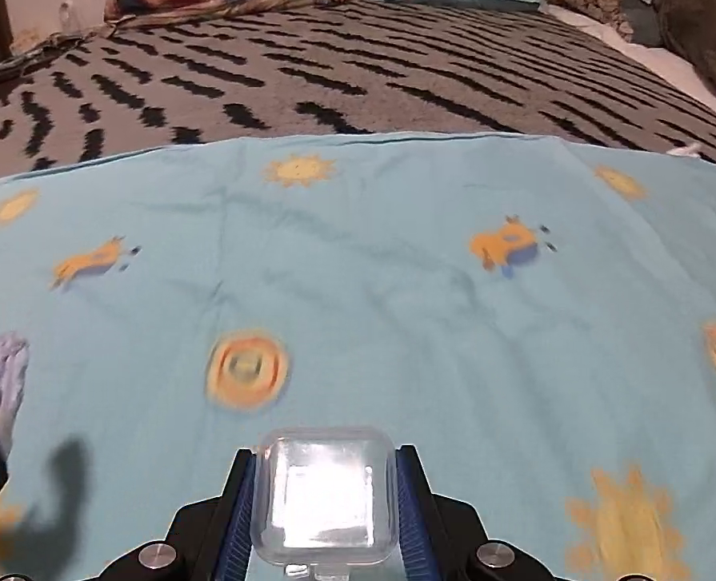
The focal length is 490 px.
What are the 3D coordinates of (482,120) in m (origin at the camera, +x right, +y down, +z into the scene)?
(0.135, -0.185, 0.498)

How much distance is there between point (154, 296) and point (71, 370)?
2.69 inches

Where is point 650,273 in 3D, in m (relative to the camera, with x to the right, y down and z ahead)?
(0.198, -0.016, 0.293)

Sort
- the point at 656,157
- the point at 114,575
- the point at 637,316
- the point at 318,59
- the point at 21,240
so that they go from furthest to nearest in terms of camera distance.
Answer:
the point at 318,59 > the point at 656,157 > the point at 21,240 > the point at 637,316 > the point at 114,575

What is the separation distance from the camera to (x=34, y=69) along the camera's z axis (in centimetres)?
122.1

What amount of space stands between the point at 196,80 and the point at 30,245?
449mm

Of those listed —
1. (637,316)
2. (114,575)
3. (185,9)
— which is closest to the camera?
(114,575)

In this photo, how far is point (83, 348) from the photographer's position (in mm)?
246

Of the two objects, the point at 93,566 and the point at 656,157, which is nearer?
the point at 93,566

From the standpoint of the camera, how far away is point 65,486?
17.9 centimetres

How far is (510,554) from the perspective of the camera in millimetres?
73

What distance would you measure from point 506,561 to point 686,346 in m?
0.236

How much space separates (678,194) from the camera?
1.303 ft

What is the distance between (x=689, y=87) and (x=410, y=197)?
96.9cm

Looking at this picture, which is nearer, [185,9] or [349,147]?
[349,147]

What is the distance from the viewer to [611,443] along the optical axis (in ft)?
0.612

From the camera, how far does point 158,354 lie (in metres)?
0.241

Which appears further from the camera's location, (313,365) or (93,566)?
(313,365)

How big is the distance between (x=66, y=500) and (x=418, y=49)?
0.813 m

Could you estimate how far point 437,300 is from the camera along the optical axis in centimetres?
26.8

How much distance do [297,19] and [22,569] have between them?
1.188 m

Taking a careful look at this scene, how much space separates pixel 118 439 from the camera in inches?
7.90

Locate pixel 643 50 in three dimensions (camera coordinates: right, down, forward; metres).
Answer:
(0.777, -0.668, 1.059)
